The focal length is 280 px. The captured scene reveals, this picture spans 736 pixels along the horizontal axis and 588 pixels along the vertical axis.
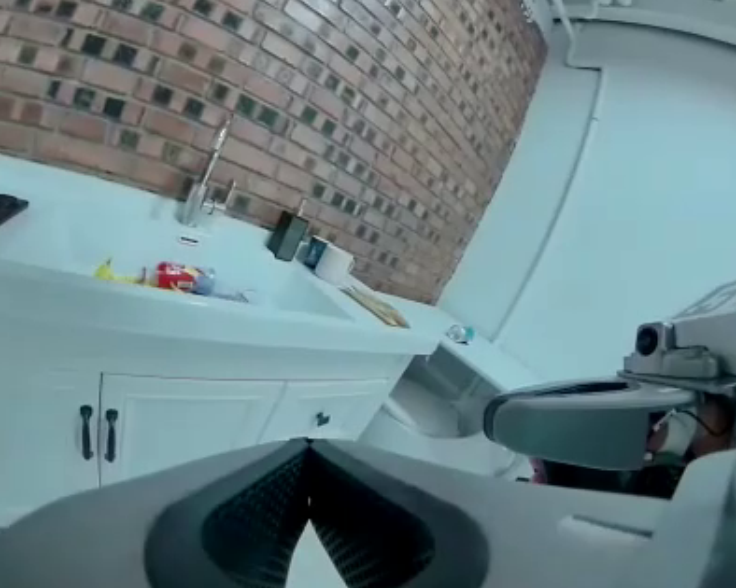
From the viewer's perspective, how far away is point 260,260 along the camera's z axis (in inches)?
27.36

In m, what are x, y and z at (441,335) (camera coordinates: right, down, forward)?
(0.264, 0.144, 1.005)

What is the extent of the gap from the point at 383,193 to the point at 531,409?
1020mm

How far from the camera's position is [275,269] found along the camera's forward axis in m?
0.711

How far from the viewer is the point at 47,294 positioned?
0.499 feet

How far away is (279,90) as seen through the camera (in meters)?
0.641

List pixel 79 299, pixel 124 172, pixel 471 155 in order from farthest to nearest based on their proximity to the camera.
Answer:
1. pixel 471 155
2. pixel 124 172
3. pixel 79 299

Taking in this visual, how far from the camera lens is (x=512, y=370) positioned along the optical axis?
42.42 inches

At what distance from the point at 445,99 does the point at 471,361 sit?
0.993 metres

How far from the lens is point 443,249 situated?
58.11 inches

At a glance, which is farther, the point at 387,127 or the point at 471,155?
the point at 471,155

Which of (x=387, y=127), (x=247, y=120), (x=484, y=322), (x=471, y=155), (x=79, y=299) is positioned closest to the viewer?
(x=79, y=299)

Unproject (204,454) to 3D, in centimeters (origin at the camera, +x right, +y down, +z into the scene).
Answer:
(-30.0, 31.0, 42.8)

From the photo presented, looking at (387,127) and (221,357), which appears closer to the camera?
(221,357)

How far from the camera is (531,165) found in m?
1.407

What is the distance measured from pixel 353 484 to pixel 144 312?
0.267 meters

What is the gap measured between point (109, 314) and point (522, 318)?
1.526 metres

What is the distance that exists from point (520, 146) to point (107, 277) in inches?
74.68

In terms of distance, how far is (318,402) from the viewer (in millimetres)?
560

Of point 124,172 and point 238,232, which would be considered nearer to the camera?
point 124,172

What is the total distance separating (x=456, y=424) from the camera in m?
1.102

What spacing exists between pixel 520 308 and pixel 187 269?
1415mm

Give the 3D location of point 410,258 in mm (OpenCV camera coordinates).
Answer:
(197, -165, 1326)
